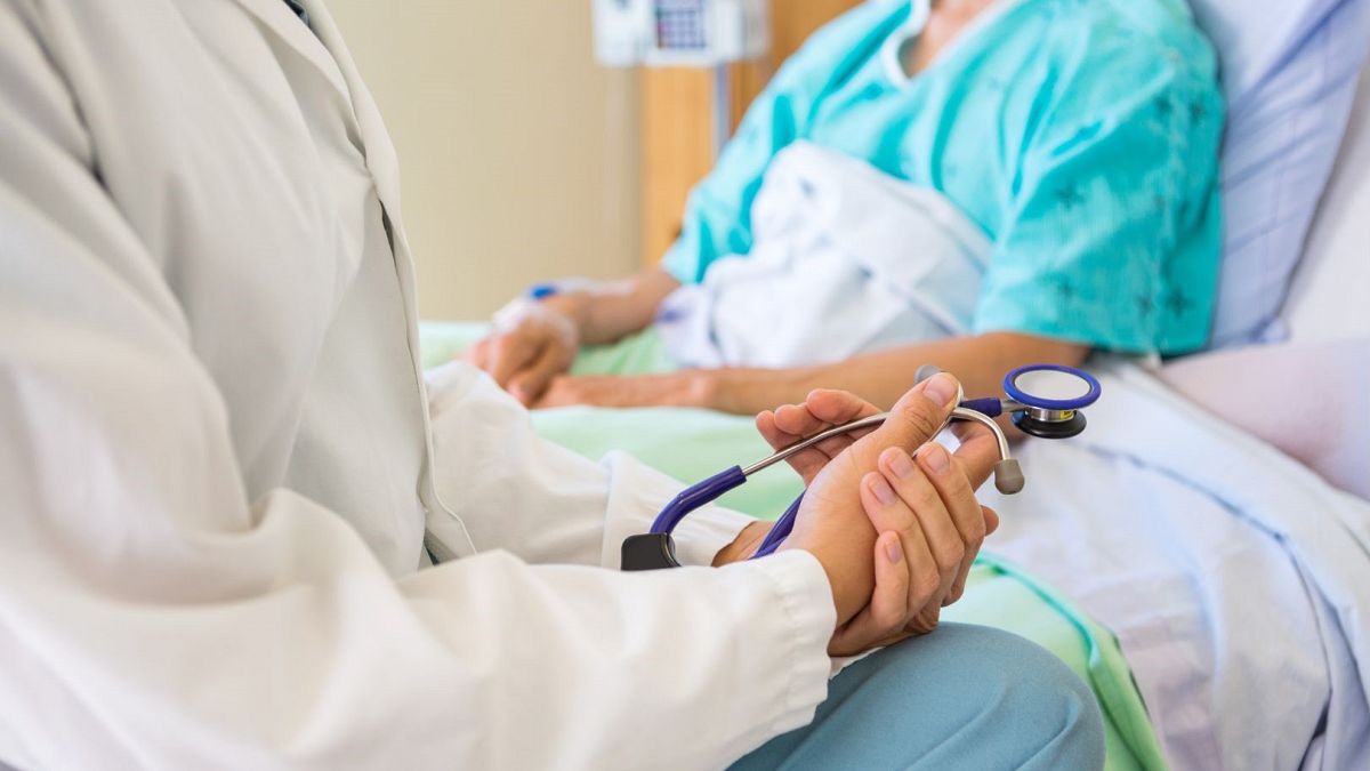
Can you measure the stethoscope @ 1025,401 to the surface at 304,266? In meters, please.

0.426

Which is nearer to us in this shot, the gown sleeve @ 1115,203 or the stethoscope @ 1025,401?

stethoscope

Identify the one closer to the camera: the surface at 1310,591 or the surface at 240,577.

surface at 240,577

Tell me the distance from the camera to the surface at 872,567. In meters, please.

0.998

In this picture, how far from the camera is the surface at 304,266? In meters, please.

0.917

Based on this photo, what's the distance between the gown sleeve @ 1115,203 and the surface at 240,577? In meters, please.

0.841

